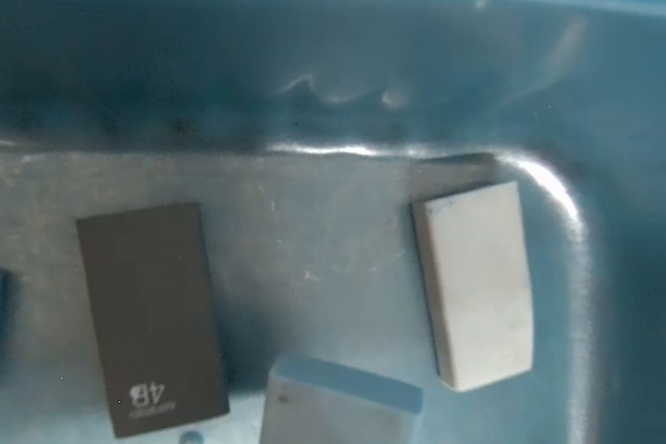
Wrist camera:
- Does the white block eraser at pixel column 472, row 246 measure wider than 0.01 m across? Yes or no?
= Yes
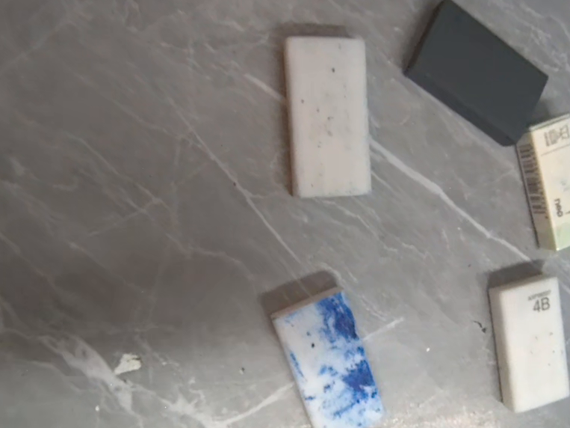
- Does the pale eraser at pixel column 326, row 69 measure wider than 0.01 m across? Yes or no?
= Yes
